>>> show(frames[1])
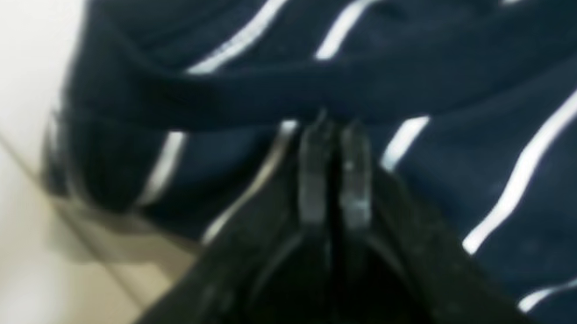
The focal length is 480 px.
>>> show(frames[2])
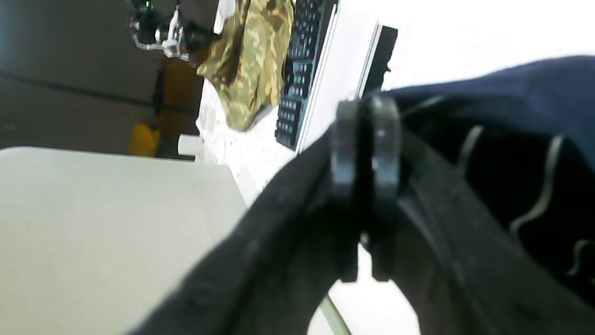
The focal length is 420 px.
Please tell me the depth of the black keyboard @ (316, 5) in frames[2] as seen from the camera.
It's about 71.1 centimeters away.
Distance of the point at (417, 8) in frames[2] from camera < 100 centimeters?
yep
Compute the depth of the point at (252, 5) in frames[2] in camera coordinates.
I'd estimate 117.9 centimeters.
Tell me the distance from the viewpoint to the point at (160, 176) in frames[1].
Approximately 11.9 centimeters.
